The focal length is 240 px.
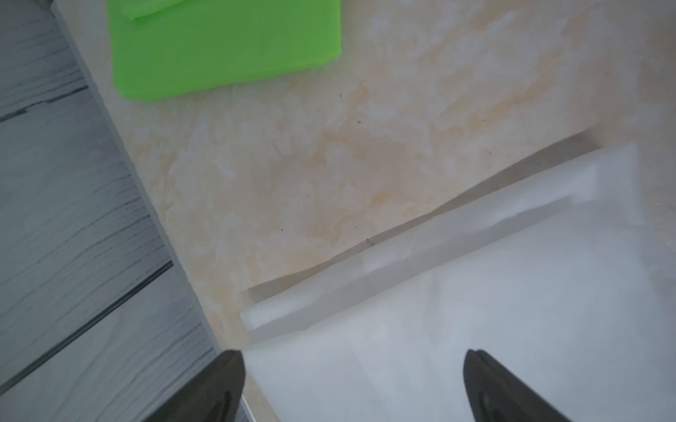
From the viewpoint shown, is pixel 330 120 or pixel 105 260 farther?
pixel 105 260

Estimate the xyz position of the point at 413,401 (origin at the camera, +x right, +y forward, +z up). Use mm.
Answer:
(48, 166, -119)

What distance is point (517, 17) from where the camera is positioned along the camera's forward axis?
0.136m

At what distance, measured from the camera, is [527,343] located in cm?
14.8

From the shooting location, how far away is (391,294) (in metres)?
0.169

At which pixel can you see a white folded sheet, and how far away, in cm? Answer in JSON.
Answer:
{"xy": [476, 310], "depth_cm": 15.5}

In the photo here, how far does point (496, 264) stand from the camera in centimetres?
15.2

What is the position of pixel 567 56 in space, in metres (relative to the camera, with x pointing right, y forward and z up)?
(0.125, 0.132, 0.087)

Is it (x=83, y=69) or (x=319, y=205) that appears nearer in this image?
(x=319, y=205)

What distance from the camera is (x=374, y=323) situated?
0.171m

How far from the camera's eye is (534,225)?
0.479 feet

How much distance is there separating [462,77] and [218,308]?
27.4cm

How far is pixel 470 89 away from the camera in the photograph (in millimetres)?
148

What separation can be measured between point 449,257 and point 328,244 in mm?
91

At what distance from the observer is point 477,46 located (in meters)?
0.143

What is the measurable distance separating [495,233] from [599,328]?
7.4cm

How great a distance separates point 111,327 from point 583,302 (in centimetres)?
39.7

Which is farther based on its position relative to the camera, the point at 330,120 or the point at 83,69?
the point at 83,69
